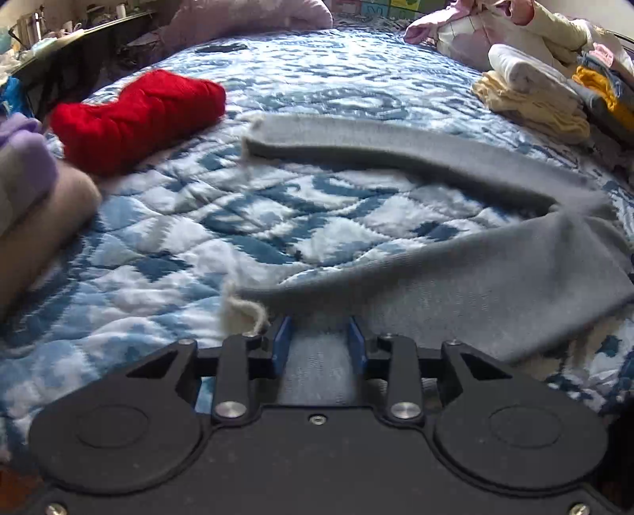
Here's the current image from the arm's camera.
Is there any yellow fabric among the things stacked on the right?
Yes, there is yellow fabric in the stack on the right.
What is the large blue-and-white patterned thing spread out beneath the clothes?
It is a quilted bed cover.
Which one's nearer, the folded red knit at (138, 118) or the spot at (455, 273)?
spot at (455, 273)
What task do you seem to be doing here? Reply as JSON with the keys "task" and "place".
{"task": "folding clothes", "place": "on a bed"}
